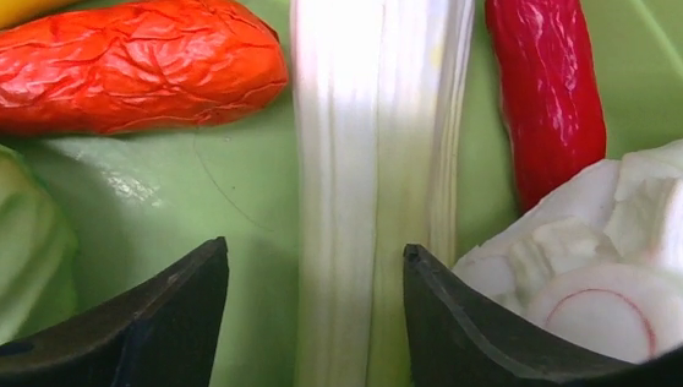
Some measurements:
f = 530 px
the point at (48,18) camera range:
0.136 meters.
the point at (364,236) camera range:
0.137 meters.
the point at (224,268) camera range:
0.144 meters.
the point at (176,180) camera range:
0.166 meters.
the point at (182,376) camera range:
0.106 meters.
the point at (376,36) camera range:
0.131 meters.
